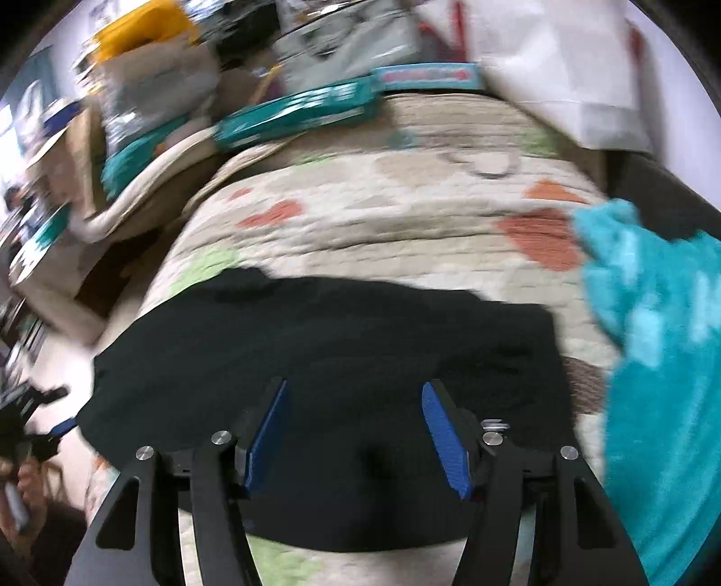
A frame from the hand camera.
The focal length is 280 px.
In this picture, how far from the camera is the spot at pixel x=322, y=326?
21.0 centimetres from the camera.

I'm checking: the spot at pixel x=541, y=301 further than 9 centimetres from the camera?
yes

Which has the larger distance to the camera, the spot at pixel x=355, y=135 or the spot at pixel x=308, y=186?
The spot at pixel x=355, y=135 is farther.

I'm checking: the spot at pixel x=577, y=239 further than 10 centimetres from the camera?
yes

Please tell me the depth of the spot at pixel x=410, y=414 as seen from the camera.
Estimated at 15.5 centimetres.

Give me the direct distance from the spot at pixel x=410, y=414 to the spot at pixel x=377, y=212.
The distance is about 19.2 centimetres.

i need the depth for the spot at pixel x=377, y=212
The camera is 26.3 centimetres from the spot at pixel x=377, y=212.

